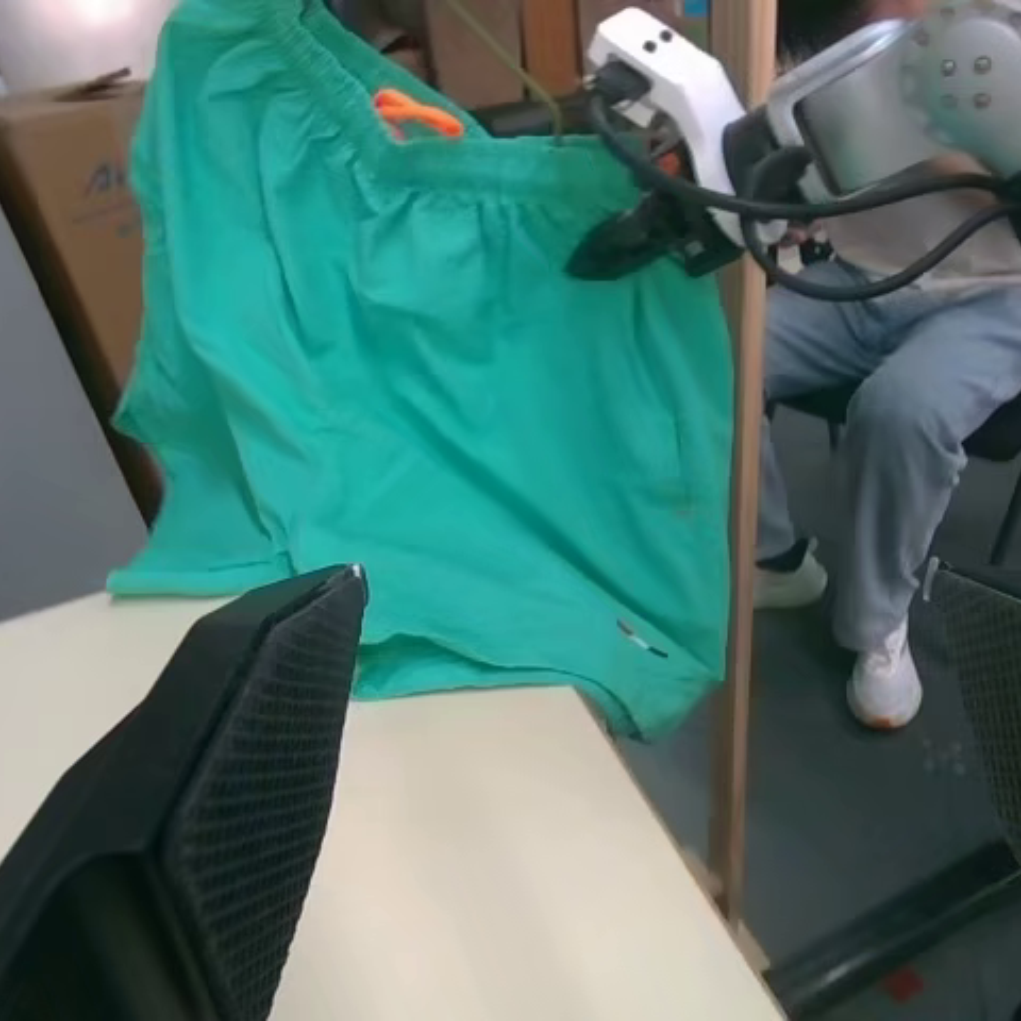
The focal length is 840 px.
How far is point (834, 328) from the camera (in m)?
1.083
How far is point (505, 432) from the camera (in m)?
0.448
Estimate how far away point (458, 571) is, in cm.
41.5
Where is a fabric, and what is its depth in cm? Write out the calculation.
Position in the image: (381, 383)
Opposite edges: (138, 349), (731, 382)
Apparent size = √((731 - 138)² + (382 - 349)²) = 594 px
Actual size ≈ 32.2 cm
Depth = focal length · actual size / apparent size = 840 · 32.2 / 594 = 45.5 cm
